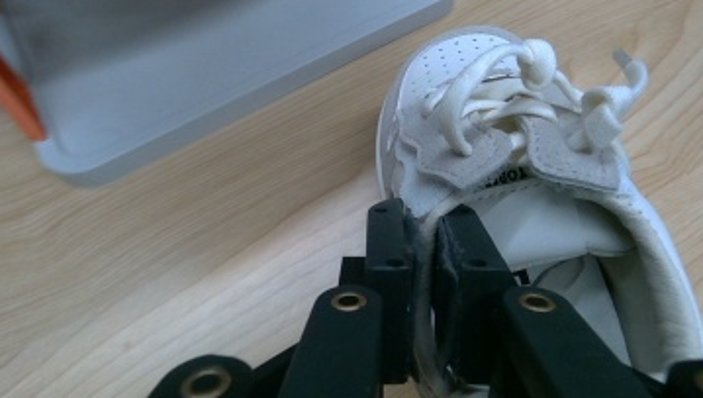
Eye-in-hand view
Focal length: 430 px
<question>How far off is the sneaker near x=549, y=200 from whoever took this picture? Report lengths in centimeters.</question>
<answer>10.4 centimeters</answer>
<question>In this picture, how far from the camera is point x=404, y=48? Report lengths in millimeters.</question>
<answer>242 millimeters</answer>
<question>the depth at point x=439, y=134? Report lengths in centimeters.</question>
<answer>11.7 centimeters</answer>
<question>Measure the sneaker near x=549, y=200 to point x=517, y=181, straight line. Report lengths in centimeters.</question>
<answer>0.9 centimeters</answer>
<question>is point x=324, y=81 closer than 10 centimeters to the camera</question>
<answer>no</answer>
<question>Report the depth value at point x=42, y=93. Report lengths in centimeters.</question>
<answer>22.7 centimeters</answer>
